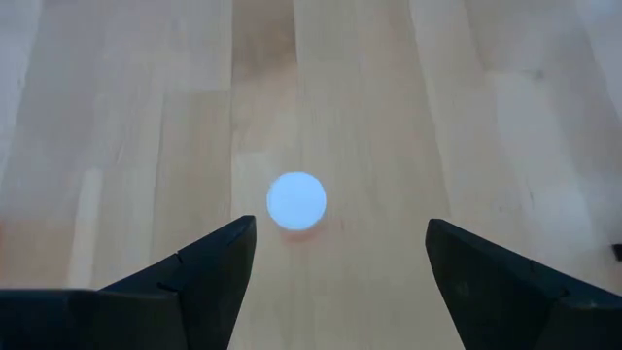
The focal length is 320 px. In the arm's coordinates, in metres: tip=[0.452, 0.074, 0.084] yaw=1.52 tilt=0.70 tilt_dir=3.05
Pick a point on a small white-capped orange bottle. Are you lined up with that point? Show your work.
Small white-capped orange bottle: pixel (296, 202)
Where the gripper would land if lowered vertically: (326, 258)
Offset right in the image ≈ -0.017 m
Offset up in the image ≈ 0.017 m
Image right, in the arm's axes = (cos(yaw), sin(yaw)) = (cos(1.52), sin(1.52)) = (0.051, 0.999)
Image up, in the arm's axes = (-sin(yaw), cos(yaw)) = (-0.999, 0.051)
Move = offset right × image right + offset up × image up = -0.017 × (0.051, 0.999) + 0.017 × (-0.999, 0.051) = (-0.018, -0.016) m
New position = tip + move = (0.452, 0.074) + (-0.018, -0.016) = (0.434, 0.058) m
Distance to move = √((-0.018)² + (-0.016)²) = 0.024 m
Lined up (within 0.02 m)? 0.024 ≥ 0.02, so no
